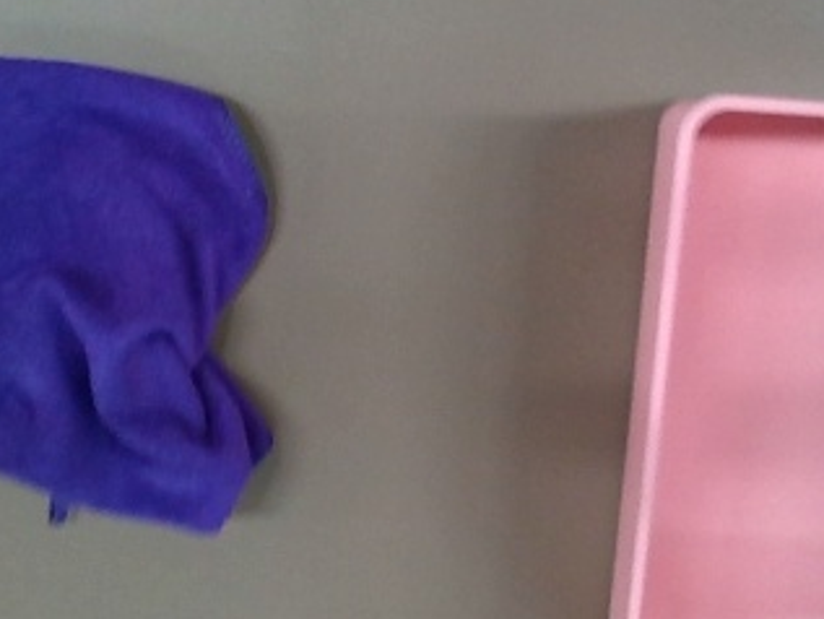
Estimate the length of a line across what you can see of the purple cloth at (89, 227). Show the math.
Real size ≈ 18.7 cm
Endpoints: (89, 66), (89, 505)
Size in the image = 505 − 66 = 439 px
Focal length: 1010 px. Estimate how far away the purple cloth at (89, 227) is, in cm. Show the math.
Depth = focal length × real size / size in the image = 1010 × 18.7 / 439 = 43.0 cm
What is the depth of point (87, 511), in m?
0.476
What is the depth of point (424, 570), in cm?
48.1
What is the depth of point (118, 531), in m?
0.479
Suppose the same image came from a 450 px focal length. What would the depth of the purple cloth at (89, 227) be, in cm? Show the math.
Depth = focal length × real size / size in the image = 450 × 18.7 / 439 = 19.2 cm
